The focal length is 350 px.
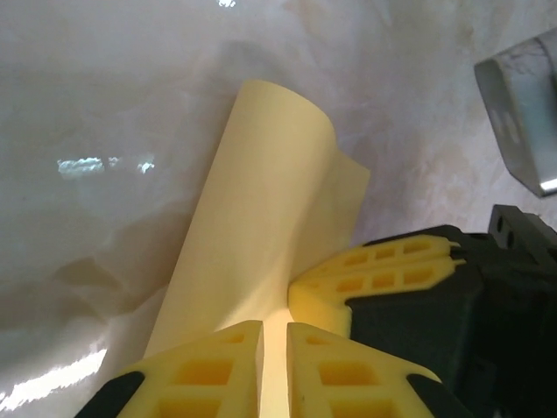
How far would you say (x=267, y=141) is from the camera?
0.109m

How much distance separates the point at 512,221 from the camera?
0.119m

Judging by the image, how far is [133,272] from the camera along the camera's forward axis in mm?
101

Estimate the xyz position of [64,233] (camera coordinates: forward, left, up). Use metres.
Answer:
(0.088, 0.056, -0.006)

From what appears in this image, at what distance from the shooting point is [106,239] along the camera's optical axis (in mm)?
95

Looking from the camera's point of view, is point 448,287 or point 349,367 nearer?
point 349,367

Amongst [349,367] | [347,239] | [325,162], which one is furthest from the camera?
[347,239]

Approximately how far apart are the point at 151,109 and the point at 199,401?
0.249 ft

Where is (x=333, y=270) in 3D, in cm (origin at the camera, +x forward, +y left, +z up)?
(13.1, -2.1, -2.3)

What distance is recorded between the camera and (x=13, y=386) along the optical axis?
86 mm

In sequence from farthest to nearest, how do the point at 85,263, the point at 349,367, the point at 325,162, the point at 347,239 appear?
1. the point at 347,239
2. the point at 325,162
3. the point at 85,263
4. the point at 349,367

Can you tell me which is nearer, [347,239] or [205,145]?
[205,145]

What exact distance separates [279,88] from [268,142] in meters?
0.018

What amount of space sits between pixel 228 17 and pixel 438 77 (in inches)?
5.32

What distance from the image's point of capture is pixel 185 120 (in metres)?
0.104

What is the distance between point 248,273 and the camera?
4.31 inches

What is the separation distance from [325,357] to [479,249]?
7.2 cm

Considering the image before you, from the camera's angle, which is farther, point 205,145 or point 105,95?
point 205,145

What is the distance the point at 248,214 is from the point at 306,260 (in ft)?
0.136

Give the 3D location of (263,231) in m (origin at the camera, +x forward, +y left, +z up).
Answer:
(0.111, 0.005, -0.007)

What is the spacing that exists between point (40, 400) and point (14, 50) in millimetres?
89

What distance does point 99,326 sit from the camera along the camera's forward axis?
98 millimetres

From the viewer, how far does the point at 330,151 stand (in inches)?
5.18
